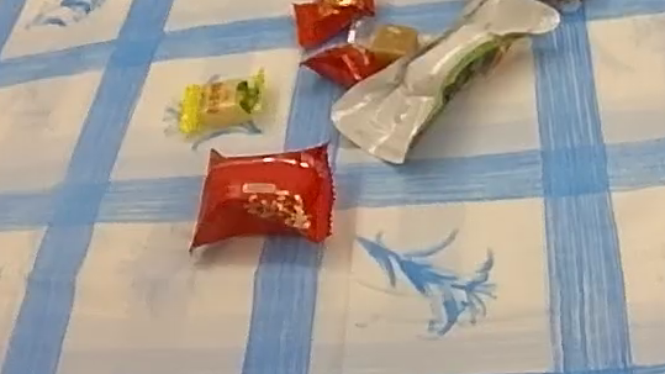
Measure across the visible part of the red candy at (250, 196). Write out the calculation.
Real size ≈ 5.8 cm
Edge pixels: (201, 199), (333, 192)
Size in pixels = √((333 − 201)² + (199 − 192)²) = 132 px
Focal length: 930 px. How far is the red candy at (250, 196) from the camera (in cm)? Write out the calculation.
Distance from the camera = focal length × real size / size in pixels = 930 × 5.8 / 132 = 40.9 cm
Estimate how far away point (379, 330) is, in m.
0.363
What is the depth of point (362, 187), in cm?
41.5
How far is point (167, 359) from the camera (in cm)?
36.5
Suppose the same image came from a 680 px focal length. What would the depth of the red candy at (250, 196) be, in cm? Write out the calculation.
Distance from the camera = focal length × real size / size in pixels = 680 × 5.8 / 132 = 29.9 cm
